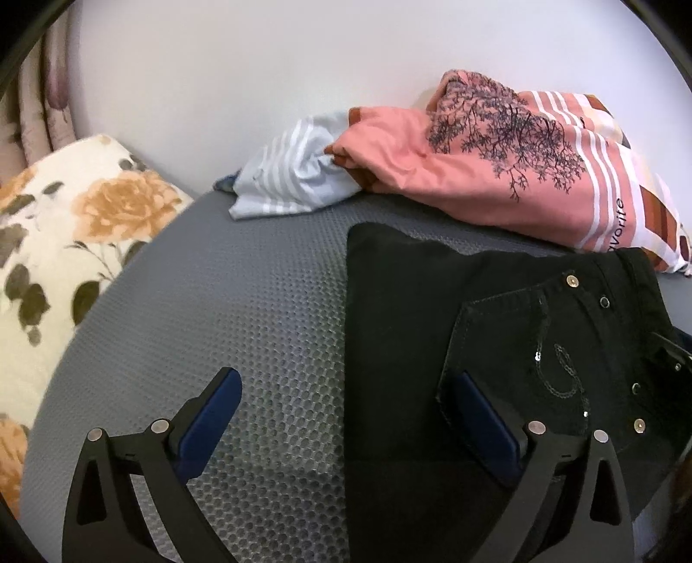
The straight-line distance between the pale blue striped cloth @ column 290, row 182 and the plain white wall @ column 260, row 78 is twenty-two centimetres.
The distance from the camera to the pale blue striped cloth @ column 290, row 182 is twenty-five centimetres.
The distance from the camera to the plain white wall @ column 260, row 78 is twenty-eight centimetres.
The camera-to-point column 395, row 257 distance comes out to fourteen centimetres.
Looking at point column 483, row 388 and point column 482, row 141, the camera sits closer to point column 483, row 388.
